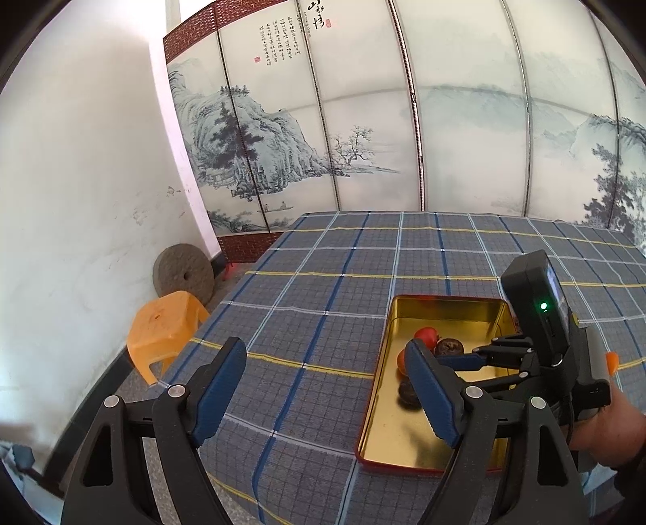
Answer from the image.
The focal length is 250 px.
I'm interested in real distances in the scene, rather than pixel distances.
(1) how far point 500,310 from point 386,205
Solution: About 0.905 metres, straight-line.
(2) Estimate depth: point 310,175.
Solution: That's 1.269 metres.
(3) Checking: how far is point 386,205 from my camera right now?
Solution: Estimated at 1.114 metres.
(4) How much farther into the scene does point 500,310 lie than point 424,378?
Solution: 0.201 metres, approximately.
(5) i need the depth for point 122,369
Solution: Roughly 1.051 metres.
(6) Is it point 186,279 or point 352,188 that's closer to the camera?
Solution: Pretty sure it's point 352,188.
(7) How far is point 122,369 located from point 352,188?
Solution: 1.707 metres
